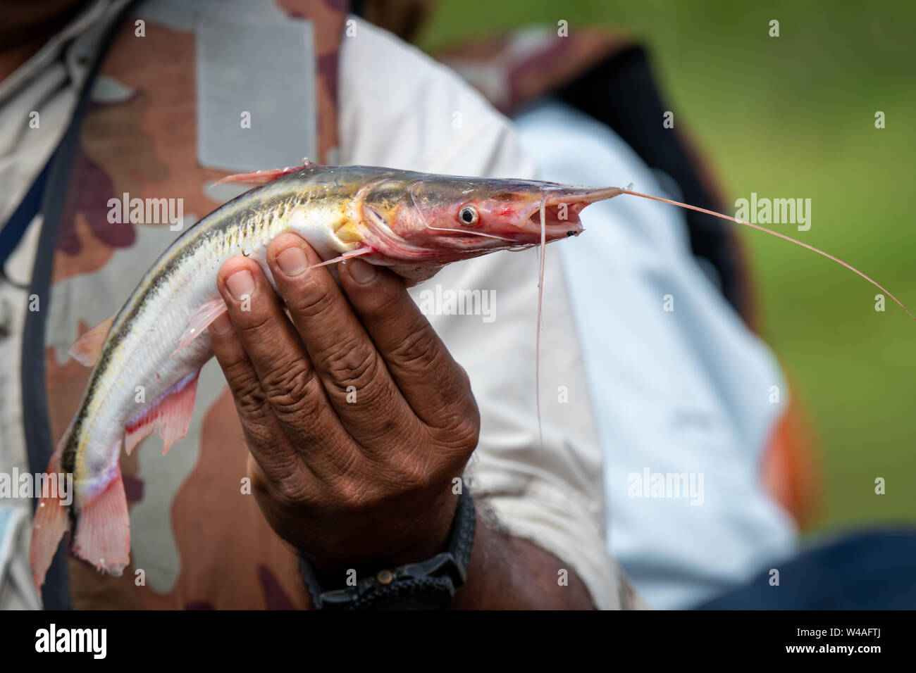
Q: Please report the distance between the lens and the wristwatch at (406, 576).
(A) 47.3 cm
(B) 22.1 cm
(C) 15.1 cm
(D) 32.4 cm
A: (A)
